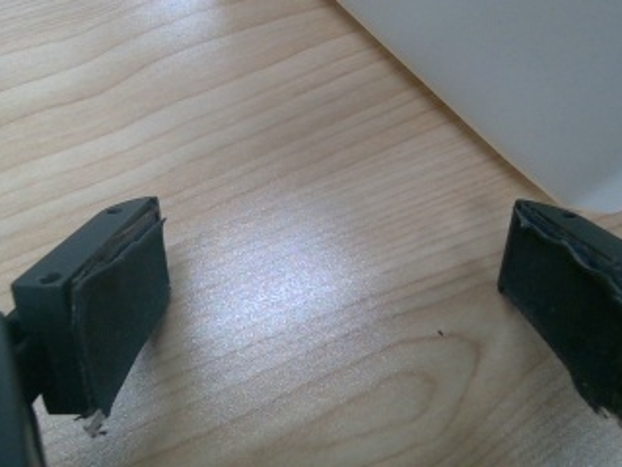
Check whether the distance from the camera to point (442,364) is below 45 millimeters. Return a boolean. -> false
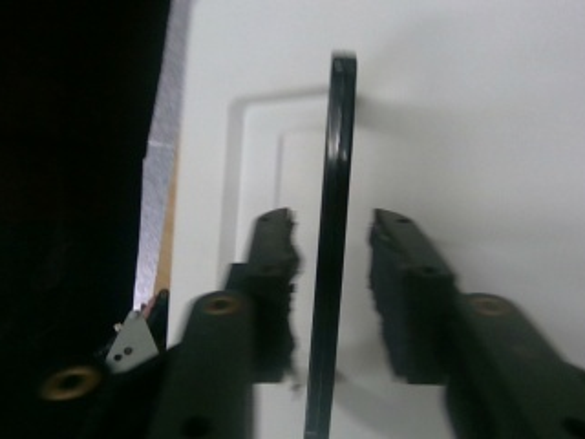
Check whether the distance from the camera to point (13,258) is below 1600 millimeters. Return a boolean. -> true
